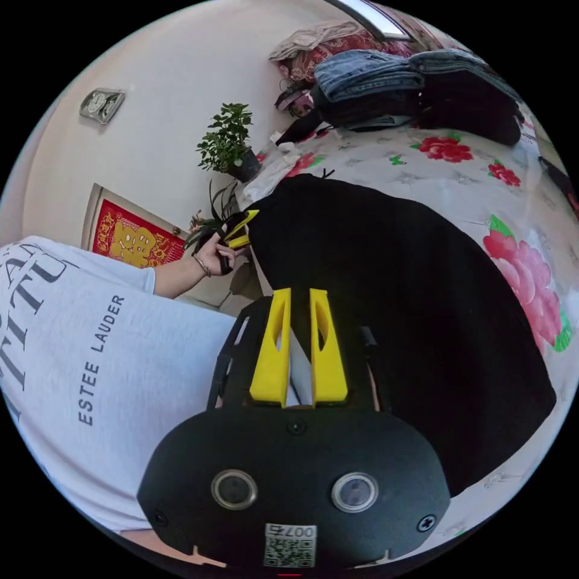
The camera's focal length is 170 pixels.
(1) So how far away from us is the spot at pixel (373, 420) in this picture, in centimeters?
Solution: 4.3 cm
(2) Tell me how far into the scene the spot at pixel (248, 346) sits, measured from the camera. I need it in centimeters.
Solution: 7.9 cm
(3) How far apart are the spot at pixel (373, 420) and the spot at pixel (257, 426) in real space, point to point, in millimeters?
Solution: 38 mm
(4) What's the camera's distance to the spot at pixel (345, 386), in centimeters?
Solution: 6.1 cm
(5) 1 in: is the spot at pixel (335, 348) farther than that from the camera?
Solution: yes
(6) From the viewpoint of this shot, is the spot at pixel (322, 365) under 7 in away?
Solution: yes
